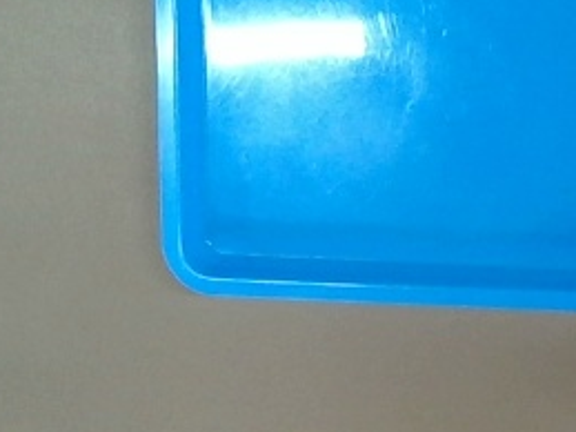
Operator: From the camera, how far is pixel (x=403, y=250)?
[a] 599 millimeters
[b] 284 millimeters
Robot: a
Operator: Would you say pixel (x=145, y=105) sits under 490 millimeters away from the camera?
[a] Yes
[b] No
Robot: b
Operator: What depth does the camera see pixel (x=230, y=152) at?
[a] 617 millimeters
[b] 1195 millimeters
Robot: a
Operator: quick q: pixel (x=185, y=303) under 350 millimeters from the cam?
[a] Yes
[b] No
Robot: b
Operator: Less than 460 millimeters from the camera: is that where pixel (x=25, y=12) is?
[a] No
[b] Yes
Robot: a
